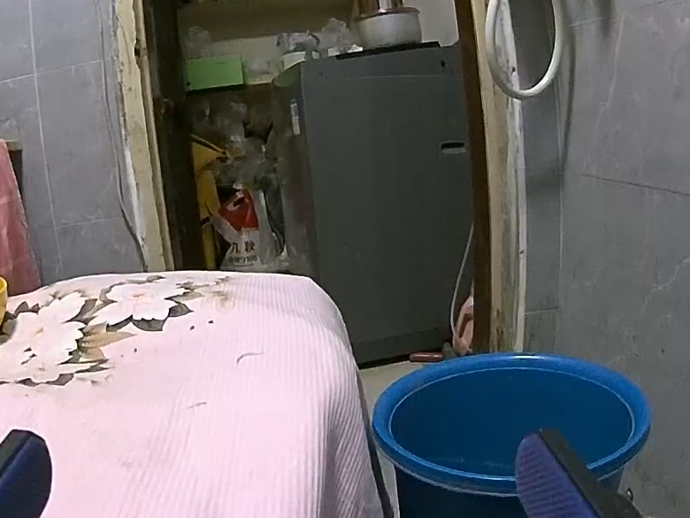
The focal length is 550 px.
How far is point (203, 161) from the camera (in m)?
1.87
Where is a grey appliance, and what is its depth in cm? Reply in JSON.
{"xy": [367, 144], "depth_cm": 134.6}
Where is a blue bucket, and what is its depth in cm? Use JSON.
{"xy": [451, 424], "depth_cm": 58.8}
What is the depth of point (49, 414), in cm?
36.9
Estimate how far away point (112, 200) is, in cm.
97.6
